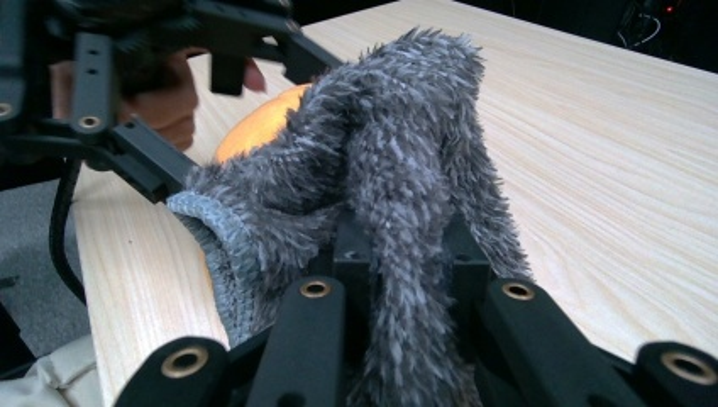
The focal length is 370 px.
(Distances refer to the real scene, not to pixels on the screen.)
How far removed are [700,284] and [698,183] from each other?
0.102 meters

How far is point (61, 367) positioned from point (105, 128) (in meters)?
0.276

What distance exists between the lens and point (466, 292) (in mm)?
76

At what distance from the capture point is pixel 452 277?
76 millimetres

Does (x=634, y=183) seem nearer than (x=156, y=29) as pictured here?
No

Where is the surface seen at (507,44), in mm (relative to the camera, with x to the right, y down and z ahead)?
(195, -207, 479)

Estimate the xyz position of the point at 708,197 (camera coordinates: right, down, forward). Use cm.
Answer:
(24.8, -0.4, 25.9)

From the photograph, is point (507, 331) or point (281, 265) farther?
point (281, 265)

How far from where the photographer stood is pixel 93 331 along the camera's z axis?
209 mm

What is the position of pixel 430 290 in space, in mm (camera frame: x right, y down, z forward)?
(15, 18, 77)

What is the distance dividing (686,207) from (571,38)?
32.8 cm

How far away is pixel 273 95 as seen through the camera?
0.413 metres

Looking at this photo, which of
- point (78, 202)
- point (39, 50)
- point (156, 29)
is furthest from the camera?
point (78, 202)

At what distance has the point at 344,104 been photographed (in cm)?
9.2

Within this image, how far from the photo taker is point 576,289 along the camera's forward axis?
21.1cm

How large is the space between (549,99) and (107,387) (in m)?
0.421

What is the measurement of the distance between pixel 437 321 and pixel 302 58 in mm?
149

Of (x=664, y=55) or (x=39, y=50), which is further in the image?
(x=664, y=55)

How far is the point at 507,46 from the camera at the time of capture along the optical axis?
0.476m

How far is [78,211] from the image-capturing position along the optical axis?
285mm

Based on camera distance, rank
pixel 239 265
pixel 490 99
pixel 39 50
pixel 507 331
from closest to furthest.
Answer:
pixel 507 331 < pixel 239 265 < pixel 39 50 < pixel 490 99

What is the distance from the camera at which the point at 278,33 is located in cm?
17.7

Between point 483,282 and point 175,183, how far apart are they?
9.1 centimetres
